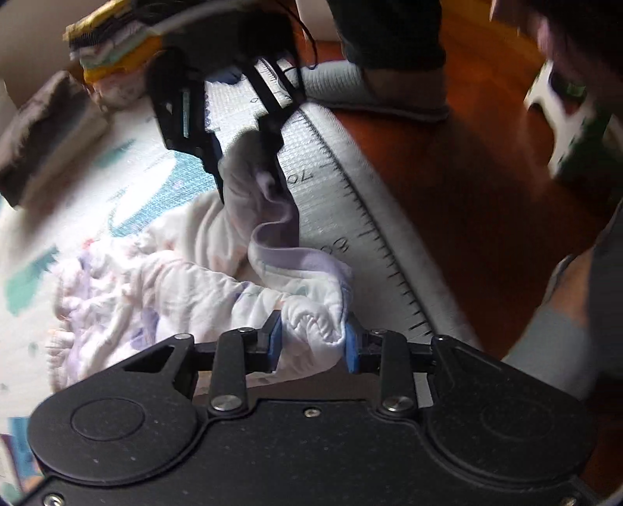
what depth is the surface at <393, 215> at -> 29.1 cm
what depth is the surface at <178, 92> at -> 19.2 cm
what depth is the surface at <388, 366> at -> 8.1 cm
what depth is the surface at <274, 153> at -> 21.5 cm
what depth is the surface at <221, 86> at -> 43.3 cm
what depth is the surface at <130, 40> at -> 39.7 cm
